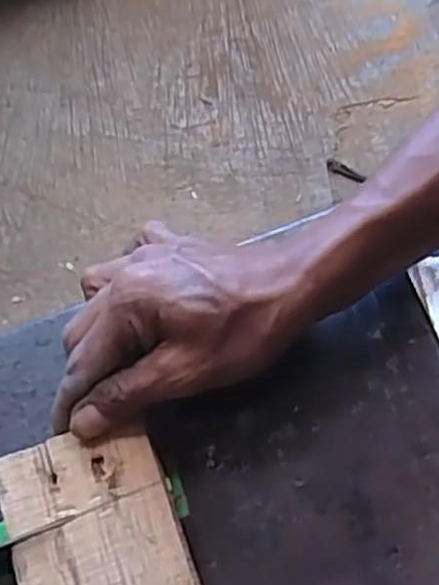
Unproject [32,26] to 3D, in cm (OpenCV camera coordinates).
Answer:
(-20.0, -28.9, 79.7)

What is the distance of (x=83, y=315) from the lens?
0.373 meters

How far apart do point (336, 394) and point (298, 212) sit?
33.7 centimetres

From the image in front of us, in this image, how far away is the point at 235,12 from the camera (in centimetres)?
77.8

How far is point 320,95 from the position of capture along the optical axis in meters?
0.730

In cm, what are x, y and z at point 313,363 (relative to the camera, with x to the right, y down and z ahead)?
(5.2, 3.8, 39.8)

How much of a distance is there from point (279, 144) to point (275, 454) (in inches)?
16.29

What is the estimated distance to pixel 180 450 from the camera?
1.287ft

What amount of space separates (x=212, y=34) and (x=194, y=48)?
0.025 m

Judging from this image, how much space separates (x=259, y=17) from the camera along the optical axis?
0.774 m

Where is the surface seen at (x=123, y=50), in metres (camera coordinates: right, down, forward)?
(-0.100, -0.259, 0.775)

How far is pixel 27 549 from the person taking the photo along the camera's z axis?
1.181 feet

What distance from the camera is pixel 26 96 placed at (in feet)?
2.551

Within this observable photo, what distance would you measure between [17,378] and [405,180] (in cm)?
23.4

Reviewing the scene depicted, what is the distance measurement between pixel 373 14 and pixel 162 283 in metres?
0.538

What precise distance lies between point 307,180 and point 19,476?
0.434 m

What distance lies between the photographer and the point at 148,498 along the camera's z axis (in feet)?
1.184

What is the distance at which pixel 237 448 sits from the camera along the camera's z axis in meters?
0.391
